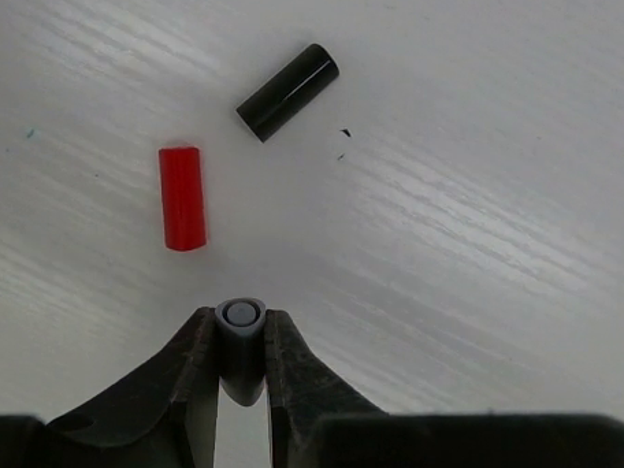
Prompt: Give your best guess for how wide the red cap seen at [179, 163] is. (in centimeters)
Response: 1.2

Prompt: Give your best guess for how wide the black cap seen at [307, 75] is. (in centimeters)
Response: 1.2

Prompt: What's the end-to-end length of the black cap seen at [307, 75], in centimeters?
Response: 3.0

Prompt: How long is the red cap seen at [179, 163], in centimeters?
Response: 3.0

